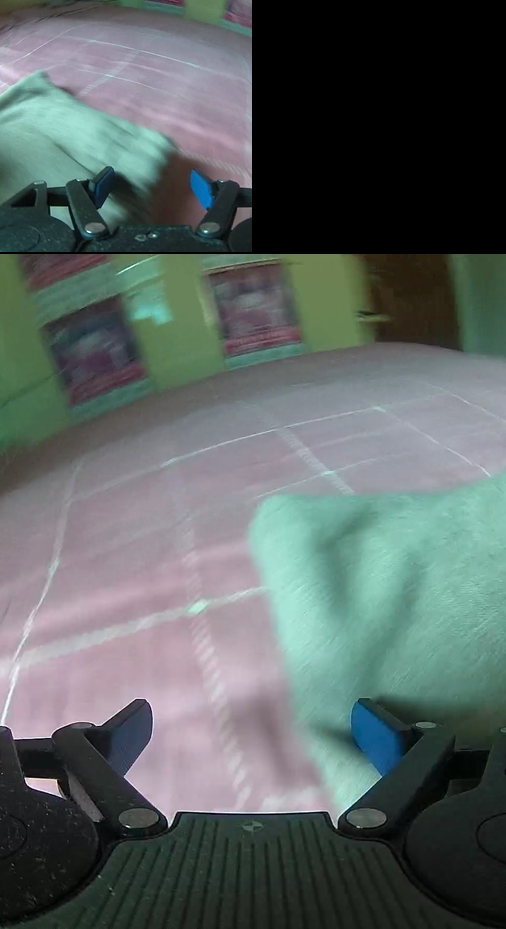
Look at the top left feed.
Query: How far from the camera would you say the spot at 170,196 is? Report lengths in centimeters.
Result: approx. 19.2 cm
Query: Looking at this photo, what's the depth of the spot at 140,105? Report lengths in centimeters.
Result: approx. 32.2 cm
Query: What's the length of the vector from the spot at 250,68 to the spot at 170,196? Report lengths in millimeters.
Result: approx. 536 mm
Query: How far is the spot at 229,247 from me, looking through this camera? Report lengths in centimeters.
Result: approx. 4.3 cm
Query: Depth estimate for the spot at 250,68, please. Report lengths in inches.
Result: approx. 20.2 in
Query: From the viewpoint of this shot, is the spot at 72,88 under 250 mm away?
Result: no
